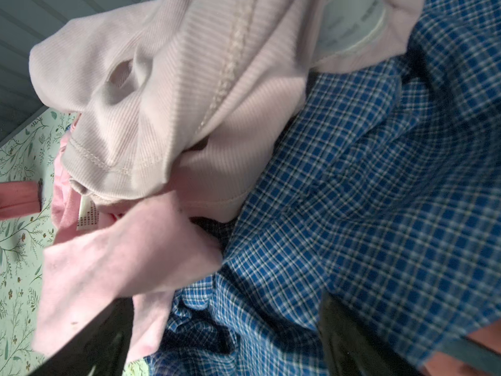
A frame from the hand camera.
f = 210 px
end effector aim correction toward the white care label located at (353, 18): Right: 5.2 cm, then up: 10.5 cm
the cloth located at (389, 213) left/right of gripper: Right
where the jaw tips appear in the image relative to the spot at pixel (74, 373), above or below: Above
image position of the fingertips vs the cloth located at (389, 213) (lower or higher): Lower
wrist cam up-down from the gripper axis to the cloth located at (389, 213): Up: 2.9 cm
